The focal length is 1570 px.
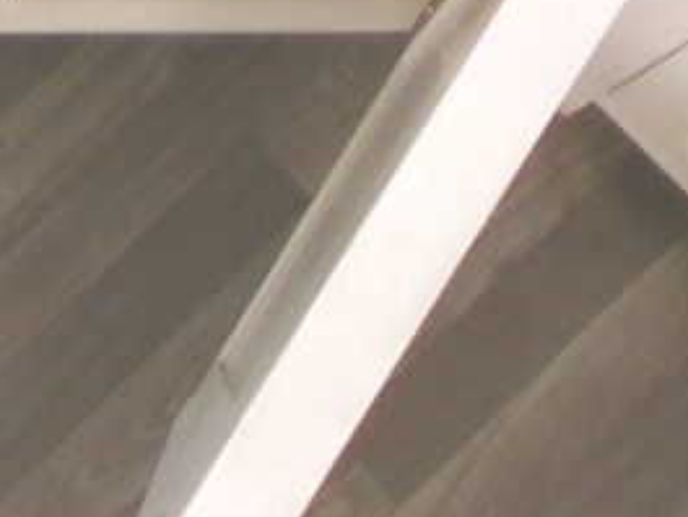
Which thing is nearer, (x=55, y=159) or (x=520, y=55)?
(x=520, y=55)

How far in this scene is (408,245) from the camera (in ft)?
1.005

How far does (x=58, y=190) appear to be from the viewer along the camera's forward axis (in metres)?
1.087

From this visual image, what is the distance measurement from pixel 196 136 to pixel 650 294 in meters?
0.333

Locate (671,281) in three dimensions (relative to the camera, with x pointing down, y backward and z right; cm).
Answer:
(1.5, -112.8, 22.4)

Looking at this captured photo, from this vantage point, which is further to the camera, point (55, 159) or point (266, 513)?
point (55, 159)

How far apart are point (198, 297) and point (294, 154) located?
121mm

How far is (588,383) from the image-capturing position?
1120 mm

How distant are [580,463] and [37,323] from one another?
387 millimetres

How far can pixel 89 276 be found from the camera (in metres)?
1.088

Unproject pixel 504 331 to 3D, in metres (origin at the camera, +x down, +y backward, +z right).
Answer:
(0.050, -1.117, 0.111)

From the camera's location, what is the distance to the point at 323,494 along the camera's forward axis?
3.616ft

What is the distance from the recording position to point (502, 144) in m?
0.309

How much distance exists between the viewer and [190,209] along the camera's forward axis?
3.598ft

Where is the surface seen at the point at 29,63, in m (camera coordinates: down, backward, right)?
(-0.137, -1.085, -0.220)

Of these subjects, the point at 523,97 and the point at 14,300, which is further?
the point at 14,300

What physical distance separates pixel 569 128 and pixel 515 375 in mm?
177

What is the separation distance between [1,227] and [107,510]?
0.210 metres

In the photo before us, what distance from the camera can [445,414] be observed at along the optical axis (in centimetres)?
111.1

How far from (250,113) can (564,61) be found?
2.627 ft

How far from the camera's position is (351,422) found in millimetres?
304
